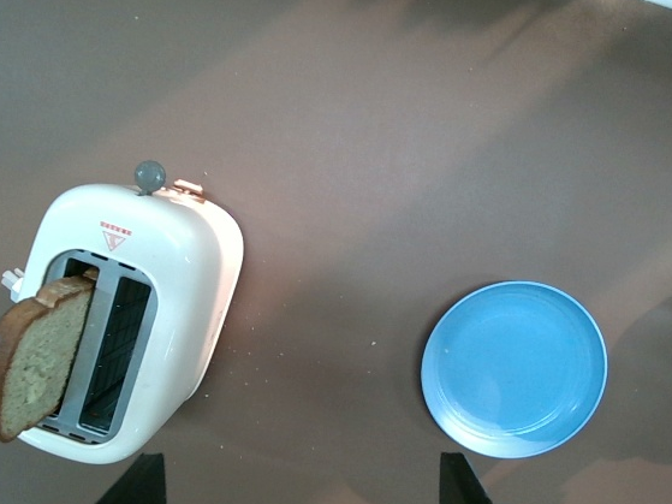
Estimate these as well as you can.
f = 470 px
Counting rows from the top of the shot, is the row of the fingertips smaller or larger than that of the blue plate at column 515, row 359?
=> Larger
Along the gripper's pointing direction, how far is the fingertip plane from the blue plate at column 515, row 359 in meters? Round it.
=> Approx. 0.35 m
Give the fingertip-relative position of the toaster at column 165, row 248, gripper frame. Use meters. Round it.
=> Left: 0.11 m, up: 0.07 m, forward: 0.19 m
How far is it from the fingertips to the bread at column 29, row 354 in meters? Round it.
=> Approx. 0.24 m
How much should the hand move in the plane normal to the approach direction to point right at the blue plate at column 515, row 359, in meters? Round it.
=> Right: 0.21 m, down: 0.05 m
